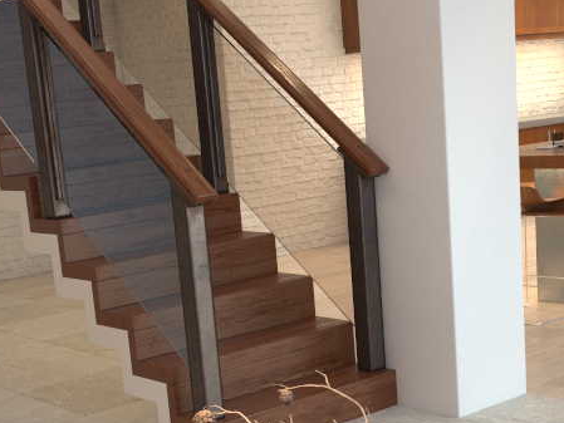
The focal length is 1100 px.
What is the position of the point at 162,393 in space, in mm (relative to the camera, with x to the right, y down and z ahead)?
(-482, 735, 4357)

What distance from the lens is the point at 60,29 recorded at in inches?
182

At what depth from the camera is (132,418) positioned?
4.87m

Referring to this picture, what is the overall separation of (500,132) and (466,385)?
3.45 ft

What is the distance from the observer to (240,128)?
5267 mm

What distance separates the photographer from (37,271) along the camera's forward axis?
9.69 m

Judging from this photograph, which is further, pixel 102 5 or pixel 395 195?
pixel 102 5

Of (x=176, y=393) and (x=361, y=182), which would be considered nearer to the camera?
(x=176, y=393)

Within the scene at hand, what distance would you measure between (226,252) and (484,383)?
4.34ft

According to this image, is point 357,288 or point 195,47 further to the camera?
point 195,47

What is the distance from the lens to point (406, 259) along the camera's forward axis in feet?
15.2

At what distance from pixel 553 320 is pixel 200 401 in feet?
8.86

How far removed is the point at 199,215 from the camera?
4113 mm

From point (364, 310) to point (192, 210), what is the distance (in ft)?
3.36

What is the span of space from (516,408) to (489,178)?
0.97 meters

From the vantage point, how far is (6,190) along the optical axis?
5149 millimetres

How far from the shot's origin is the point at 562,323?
609 centimetres

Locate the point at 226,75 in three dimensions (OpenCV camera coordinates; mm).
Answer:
(-264, -631, 5296)

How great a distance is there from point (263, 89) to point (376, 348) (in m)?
1.30

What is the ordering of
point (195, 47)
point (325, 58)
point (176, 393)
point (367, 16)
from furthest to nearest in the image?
point (325, 58) → point (195, 47) → point (367, 16) → point (176, 393)

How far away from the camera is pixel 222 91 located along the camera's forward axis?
17.5 ft

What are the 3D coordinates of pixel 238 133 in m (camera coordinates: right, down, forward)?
(-0.21, -0.36, 5.29)

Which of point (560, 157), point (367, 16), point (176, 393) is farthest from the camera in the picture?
point (560, 157)
